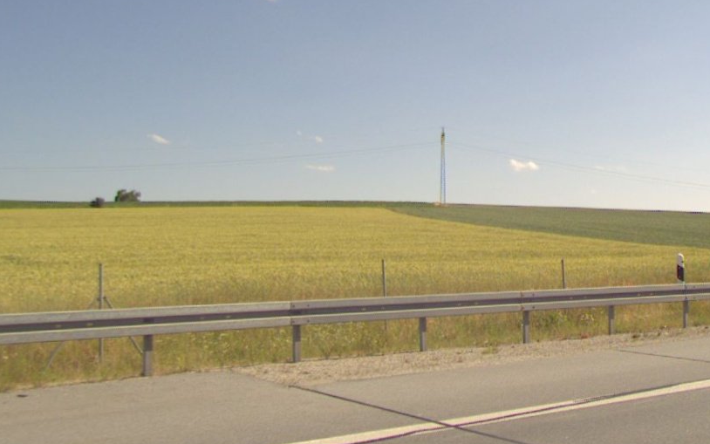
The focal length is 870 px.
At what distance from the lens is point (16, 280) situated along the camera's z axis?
86.6 feet

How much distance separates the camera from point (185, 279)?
27.4 meters

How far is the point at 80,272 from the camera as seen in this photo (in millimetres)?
28968

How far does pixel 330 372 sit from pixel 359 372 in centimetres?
37

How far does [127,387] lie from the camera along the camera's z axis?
910 centimetres

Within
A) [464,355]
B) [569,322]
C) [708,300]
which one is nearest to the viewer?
[464,355]

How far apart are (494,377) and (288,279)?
19.5 meters

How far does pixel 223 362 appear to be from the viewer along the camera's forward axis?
40.0ft

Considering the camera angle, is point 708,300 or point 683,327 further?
point 708,300

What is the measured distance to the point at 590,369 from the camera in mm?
9805

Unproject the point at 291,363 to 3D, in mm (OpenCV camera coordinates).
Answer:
(-769, 1727, 11143)

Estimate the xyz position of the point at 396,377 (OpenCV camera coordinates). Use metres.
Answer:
(0.47, 1.63, 9.41)

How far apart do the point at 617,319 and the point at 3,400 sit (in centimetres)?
1163

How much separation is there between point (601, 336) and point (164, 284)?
15.7 meters

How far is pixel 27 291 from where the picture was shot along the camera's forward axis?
2430 centimetres

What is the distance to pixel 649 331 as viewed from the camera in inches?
570

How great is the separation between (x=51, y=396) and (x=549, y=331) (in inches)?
349

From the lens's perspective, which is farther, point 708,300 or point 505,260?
point 505,260

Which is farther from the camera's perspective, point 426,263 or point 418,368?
point 426,263

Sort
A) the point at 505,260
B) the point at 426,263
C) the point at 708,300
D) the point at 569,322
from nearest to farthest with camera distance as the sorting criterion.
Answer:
the point at 569,322 < the point at 708,300 < the point at 426,263 < the point at 505,260

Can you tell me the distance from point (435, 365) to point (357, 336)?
13.2ft

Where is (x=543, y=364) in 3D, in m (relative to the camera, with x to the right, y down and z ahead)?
(2.30, 1.65, 10.25)

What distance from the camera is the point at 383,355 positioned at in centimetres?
1197
